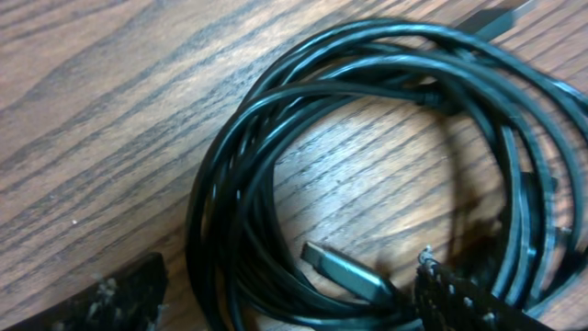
1. Distance from the spot at (444, 310) to the coil at (368, 165)? [centimetres] Round it.
Approx. 5 cm.
2. Camera-to-coil at (368, 165) range? [centimetres] Round it.
Approx. 12 cm.
3. Depth to the flat plug at (344, 272), please. [centimetres] Round it.
Approx. 11 cm.
